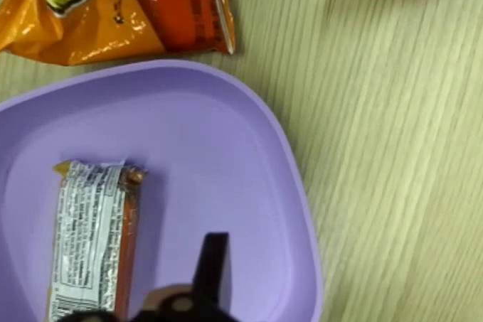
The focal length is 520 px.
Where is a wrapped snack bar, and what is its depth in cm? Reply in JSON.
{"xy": [89, 240], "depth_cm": 26.6}
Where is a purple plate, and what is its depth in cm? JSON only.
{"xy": [218, 127], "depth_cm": 28.5}
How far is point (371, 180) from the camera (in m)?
0.29
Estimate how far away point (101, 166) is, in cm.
27.9
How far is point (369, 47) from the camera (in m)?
0.28
